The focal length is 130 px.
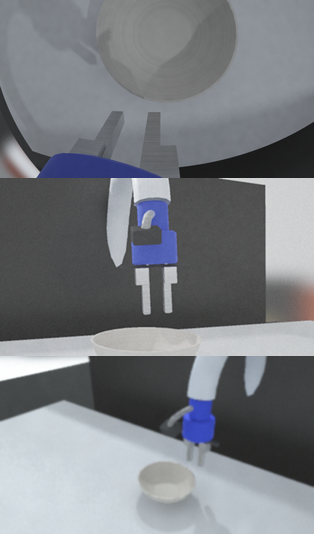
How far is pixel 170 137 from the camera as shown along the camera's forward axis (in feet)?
0.809

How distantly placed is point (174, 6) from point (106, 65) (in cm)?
12.3

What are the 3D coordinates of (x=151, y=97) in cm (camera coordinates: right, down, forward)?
(-0.7, 1.0, 16.3)

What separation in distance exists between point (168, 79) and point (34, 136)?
52.4 centimetres

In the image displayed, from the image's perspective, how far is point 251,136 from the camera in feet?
0.775

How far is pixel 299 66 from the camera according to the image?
0.167 metres

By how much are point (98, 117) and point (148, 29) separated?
191 millimetres

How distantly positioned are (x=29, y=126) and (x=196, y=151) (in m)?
0.539

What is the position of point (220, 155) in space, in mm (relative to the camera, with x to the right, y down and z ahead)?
(150, 157, 260)

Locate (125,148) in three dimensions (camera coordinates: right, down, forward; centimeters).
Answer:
(-7.2, 13.4, 27.0)

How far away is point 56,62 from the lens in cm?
20.9

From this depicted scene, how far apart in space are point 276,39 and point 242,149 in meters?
0.254

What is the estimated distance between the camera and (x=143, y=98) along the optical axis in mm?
162

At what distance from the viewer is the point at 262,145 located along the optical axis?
0.245 meters

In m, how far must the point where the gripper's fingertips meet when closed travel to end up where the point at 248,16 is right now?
0.226

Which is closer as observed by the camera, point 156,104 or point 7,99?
point 156,104

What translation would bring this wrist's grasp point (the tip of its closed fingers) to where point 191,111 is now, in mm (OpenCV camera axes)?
(84, 9, 79)

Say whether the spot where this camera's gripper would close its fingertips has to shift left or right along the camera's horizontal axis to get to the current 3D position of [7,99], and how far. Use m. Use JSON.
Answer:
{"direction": "left", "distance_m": 0.561}

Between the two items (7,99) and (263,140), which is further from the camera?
(7,99)

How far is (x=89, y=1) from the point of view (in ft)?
0.543

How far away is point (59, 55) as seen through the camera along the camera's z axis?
0.203m

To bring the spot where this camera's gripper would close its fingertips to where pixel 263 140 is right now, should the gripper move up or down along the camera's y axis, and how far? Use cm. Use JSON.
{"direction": "down", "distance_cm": 10.1}

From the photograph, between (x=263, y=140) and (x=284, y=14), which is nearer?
(x=284, y=14)

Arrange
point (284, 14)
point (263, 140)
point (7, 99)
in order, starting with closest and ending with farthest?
point (284, 14), point (263, 140), point (7, 99)

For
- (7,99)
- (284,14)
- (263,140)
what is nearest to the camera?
(284,14)

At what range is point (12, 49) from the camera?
0.203m

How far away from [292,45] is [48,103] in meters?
0.565
